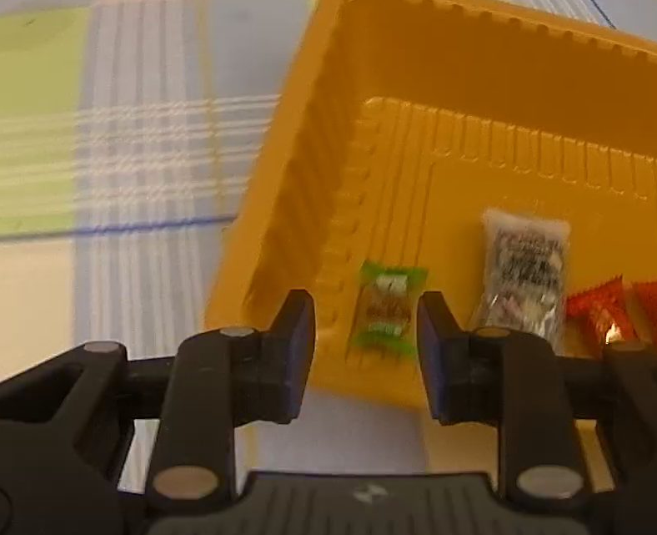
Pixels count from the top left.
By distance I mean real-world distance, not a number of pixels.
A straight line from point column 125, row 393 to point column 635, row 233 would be 29.5 centimeters long.
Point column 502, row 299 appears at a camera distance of 26.4 centimeters.
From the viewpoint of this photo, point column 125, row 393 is 9.6 centimeters away.
